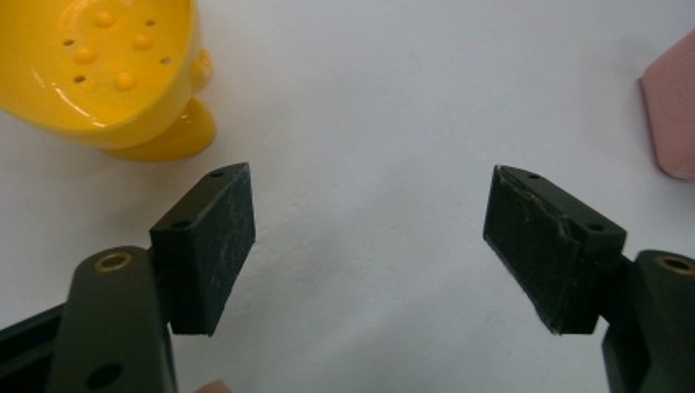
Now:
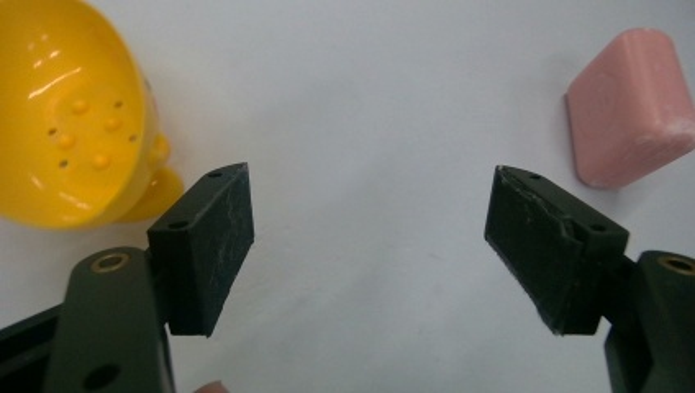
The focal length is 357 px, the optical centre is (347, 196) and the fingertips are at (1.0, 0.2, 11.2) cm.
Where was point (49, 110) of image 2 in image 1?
[68, 19]
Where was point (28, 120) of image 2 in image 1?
[41, 25]
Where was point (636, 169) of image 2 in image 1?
out of view
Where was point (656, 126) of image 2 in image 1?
out of view
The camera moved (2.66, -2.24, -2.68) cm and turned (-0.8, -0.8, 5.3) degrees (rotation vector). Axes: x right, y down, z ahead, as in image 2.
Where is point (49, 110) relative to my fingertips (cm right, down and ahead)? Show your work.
In image 1: (68, 19)
Lens distortion: small
Corrected for the turn = (68, 19) rotated by (0.8, 0.8, -5.3) degrees = (59, 41)
Disparity in y = 41 - 110 = -69 px
Pixels from centre = 41 - 196 = -155 px
Depth = (focal length * move down - pixels from centre * move ahead) / disparity = (357 * (-2.24) - (-155) * (-2.68)) / (-69) = (-799.68 - 415.4) / (-69) = -1215.08 / (-69) = 17.6 cm
Right of the camera = (x - centre x) * depth / focal length = (49 - 347) * 17.6 / 357 = -14.7 cm
Down from the camera = (y - centre y) * depth / focal length = (110 - 196) * 17.6 / 357 = -4.2 cm
From the fingertips = (right, down, depth) - fingertips = (-14.7, -4.2, 17.6) - (1.0, 0.2, 11.2) = (-15.7, -4.4, 6.4) cm
Between the fingers? no
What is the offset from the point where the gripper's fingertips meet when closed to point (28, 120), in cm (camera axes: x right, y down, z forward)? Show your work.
In image 1: (41, 25)
Lens distortion: small
Corrected for the turn = (41, 25) rotated by (0.8, 0.8, -5.3) degrees = (33, 50)
Disparity in y = 50 - 120 = -70 px
Pixels from centre = 50 - 196 = -146 px
Depth = (focal length * move down - pixels from centre * move ahead) / disparity = (357 * (-2.24) - (-146) * (-2.68)) / (-70) = (-799.68 - 391.28) / (-70) = -1190.96 / (-70) = 17.0 cm
Right of the camera ~ -15.4 cm
Down from the camera ~ -3.7 cm
From the fingertips = (right, down, depth) - fingertips = (-15.4, -3.7, 17.0) - (1.0, 0.2, 11.2) = (-16.4, -3.9, 5.8) cm
Between the fingers? no
